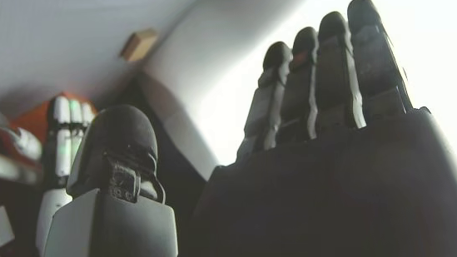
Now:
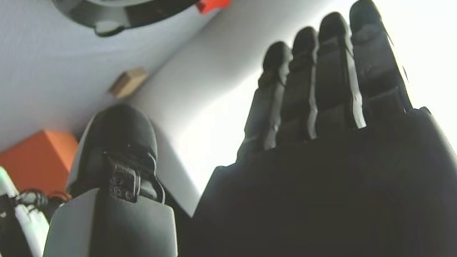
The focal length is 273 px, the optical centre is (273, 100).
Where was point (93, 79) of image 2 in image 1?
[102, 39]
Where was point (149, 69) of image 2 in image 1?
[161, 30]
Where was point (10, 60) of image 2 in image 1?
[7, 10]
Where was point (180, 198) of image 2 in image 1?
[198, 164]
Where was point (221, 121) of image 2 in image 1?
[236, 86]
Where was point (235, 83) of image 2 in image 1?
[250, 45]
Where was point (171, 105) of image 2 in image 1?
[185, 70]
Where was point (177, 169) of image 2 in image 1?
[195, 135]
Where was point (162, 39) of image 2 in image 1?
out of view
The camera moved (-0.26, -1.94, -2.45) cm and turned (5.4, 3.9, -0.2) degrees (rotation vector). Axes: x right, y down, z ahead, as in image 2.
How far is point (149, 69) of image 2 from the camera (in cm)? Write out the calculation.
Match in image 1: (161, 30)
Lens distortion: small
Corrected for the turn = (161, 30) rotated by (-5.4, -3.9, 0.2) degrees = (141, 55)
Shift in y = 55 - 69 = -14 px
Pixels from centre = 55 - 100 = -45 px
Depth = (focal length · move down - pixels from centre · move ahead) / shift = (273 · (-1.94) - (-45) · (-2.45)) / (-14) = (-529.62 - 110.25) / (-14) = -639.87 / (-14) = 45.7 cm
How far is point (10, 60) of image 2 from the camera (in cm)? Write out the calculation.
Match in image 1: (7, 10)
Lens distortion: too large to triangulate
Estimated depth ≈ 23.0 cm
